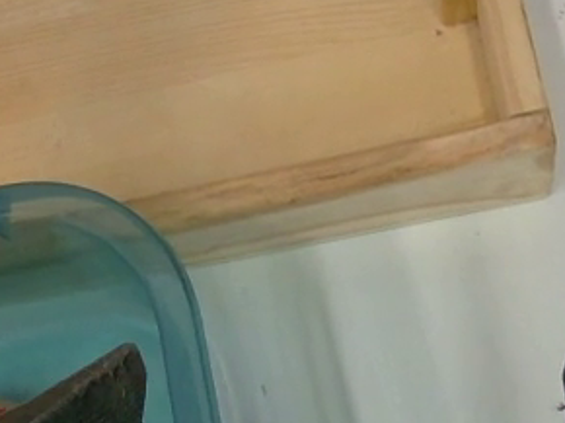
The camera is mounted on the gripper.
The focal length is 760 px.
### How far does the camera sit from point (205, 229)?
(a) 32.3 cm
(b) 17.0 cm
(a) 32.3 cm

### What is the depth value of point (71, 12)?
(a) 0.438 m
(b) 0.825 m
(a) 0.438 m

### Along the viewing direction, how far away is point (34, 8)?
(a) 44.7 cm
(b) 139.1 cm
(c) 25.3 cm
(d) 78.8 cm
(a) 44.7 cm

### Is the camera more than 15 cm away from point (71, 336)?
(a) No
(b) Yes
(b) Yes

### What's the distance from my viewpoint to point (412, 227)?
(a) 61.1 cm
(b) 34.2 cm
(b) 34.2 cm

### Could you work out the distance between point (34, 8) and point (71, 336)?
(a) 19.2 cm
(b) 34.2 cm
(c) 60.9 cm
(a) 19.2 cm

